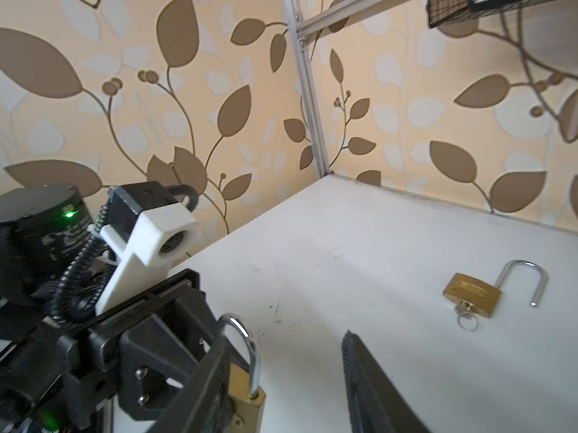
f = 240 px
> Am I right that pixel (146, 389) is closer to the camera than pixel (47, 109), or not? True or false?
true
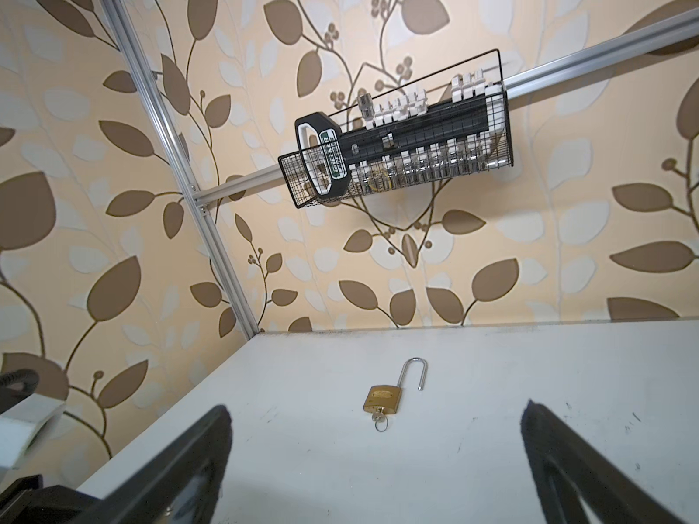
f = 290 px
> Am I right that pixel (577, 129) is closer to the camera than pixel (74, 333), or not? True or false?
true
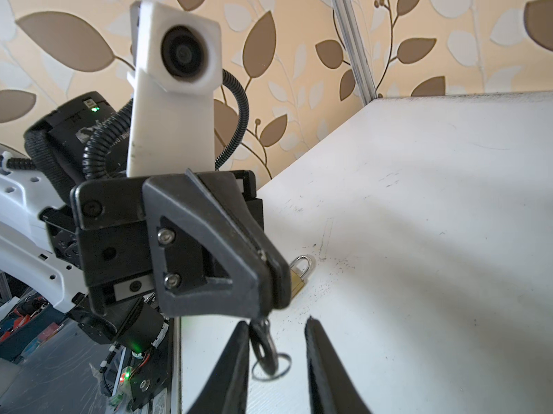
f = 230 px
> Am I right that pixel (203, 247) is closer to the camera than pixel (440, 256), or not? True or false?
true
